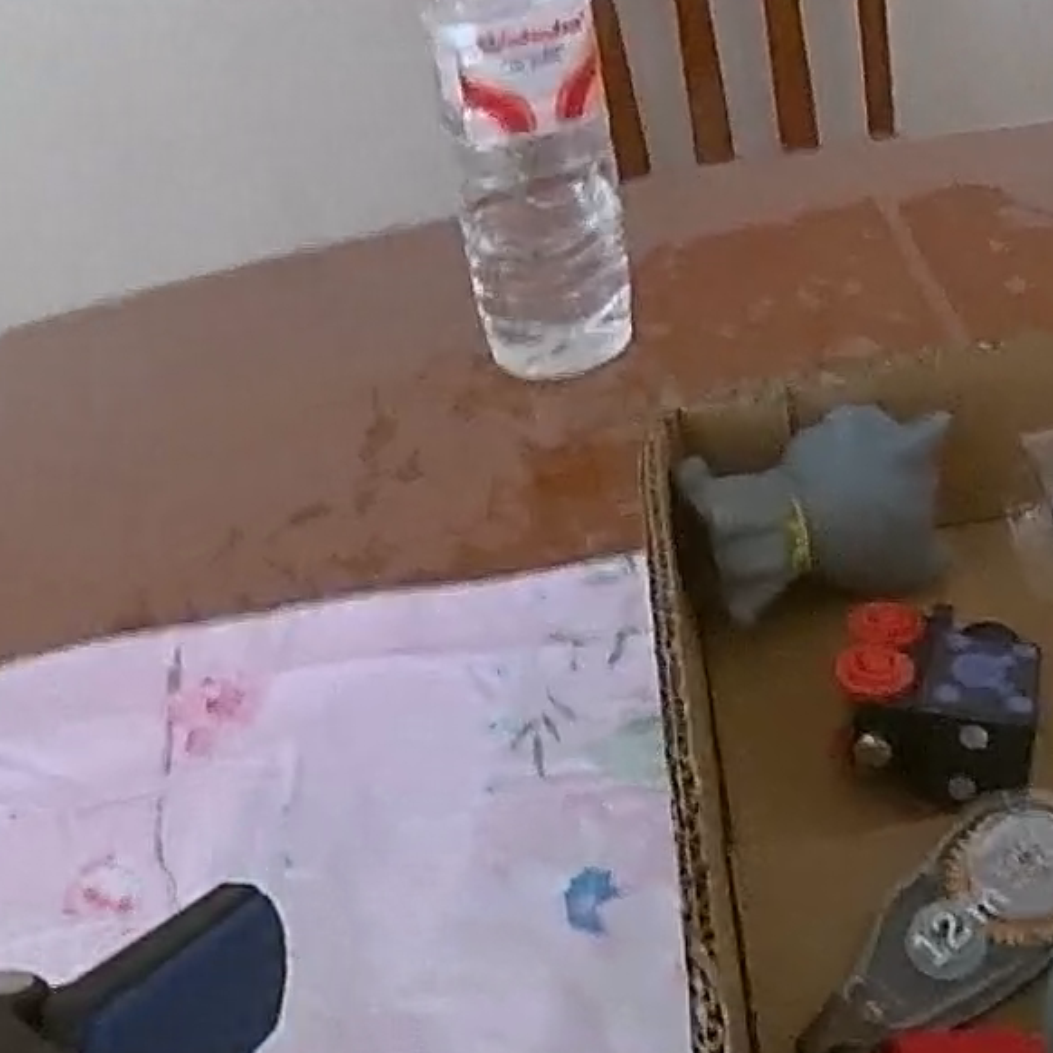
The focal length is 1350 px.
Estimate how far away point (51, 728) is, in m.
0.402
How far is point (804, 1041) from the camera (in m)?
0.268
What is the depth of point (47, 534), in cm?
49.9
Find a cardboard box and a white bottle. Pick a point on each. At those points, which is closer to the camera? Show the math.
Cardboard box: at (795, 847), depth ≈ 31.9 cm
White bottle: at (512, 38), depth ≈ 43.6 cm
Comparison: 31.9 < 43.6
Closer: cardboard box
